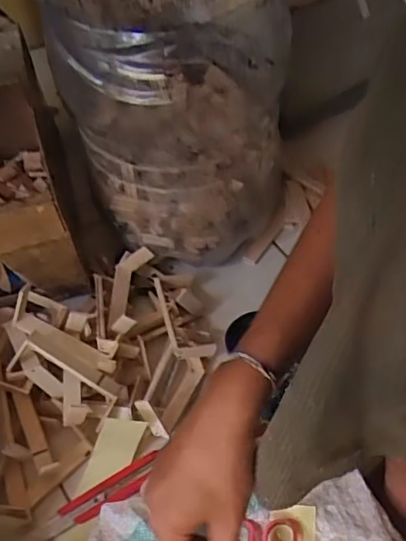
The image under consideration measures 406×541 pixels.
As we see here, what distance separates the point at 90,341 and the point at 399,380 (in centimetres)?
43.0

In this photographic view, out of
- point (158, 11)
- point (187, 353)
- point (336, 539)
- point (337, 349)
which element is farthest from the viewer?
point (158, 11)

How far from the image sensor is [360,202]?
22.1cm

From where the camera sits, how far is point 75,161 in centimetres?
92.1

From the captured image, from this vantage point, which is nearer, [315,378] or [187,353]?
[315,378]

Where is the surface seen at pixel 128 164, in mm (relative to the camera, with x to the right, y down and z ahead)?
(-76, -105, 608)

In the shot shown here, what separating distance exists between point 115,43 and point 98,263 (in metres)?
0.283

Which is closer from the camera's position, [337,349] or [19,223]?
[337,349]

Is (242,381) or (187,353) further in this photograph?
(187,353)

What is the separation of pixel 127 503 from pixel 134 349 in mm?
184

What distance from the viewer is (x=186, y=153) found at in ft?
1.978

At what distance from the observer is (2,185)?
0.674 meters

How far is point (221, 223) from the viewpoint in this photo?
68.2cm

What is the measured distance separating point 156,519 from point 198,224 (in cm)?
38.4

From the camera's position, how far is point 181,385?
0.651 meters

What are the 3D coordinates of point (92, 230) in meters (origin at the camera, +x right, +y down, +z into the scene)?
(-0.153, -0.051, 0.799)

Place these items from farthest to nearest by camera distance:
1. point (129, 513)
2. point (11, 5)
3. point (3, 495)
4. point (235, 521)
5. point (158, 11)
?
point (11, 5), point (158, 11), point (3, 495), point (129, 513), point (235, 521)

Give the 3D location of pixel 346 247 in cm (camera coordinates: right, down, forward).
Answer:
(5.8, -0.8, 23.2)

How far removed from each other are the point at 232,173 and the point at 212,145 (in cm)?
4.9

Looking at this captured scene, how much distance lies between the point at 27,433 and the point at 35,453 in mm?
27

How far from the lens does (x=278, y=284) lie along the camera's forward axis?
1.306 ft

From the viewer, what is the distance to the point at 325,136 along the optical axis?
2.994ft

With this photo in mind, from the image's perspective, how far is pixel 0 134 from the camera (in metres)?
0.691
